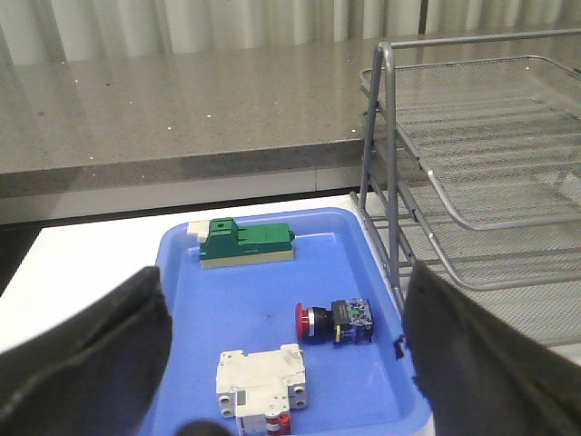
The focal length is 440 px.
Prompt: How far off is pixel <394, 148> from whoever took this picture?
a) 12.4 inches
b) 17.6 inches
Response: b

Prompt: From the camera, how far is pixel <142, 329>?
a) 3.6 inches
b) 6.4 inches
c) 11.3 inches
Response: a

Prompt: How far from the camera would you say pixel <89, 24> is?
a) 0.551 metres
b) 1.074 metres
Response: b

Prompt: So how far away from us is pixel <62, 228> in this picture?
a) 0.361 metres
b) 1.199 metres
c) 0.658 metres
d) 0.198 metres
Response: c

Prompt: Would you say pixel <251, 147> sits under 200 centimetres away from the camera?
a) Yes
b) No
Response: a

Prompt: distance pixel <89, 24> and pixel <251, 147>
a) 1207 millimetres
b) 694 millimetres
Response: b

